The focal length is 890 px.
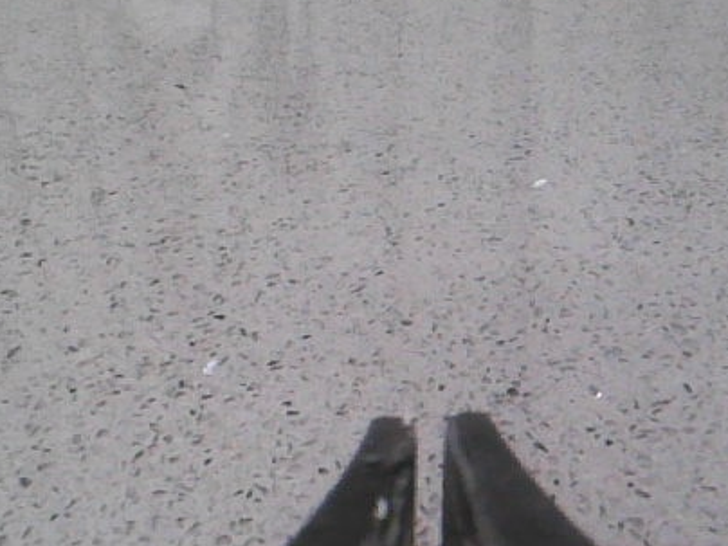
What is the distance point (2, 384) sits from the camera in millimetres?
205

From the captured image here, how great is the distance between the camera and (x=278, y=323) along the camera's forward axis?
0.220 meters

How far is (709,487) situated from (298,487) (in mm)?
81

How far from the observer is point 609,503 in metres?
0.169

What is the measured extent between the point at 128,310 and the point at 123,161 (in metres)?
0.083

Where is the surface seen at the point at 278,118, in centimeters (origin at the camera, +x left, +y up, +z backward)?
(3.0, 5.5, -31.8)

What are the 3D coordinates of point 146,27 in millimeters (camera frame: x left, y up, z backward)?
(95, 108, -400)

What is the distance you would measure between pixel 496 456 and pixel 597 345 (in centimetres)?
11.7

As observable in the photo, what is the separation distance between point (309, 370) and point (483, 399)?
0.041m

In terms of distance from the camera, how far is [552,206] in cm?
26.1

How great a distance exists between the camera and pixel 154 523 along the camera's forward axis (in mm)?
171

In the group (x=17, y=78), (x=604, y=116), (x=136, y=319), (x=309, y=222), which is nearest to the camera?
(x=136, y=319)

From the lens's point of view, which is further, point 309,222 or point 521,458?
point 309,222

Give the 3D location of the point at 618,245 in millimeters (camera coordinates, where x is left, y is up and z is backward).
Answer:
(-71, 7, -242)

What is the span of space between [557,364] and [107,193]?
15.0 cm

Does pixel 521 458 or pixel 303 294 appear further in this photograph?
pixel 303 294

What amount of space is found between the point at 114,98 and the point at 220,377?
0.559 ft

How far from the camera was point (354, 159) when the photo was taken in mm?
290

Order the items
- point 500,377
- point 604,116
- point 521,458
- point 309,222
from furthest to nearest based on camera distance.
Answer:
point 604,116 → point 309,222 → point 500,377 → point 521,458

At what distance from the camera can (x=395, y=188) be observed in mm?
273

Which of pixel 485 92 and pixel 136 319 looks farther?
pixel 485 92

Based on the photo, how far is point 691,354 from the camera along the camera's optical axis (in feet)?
0.667

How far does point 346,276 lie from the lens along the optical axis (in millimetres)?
235
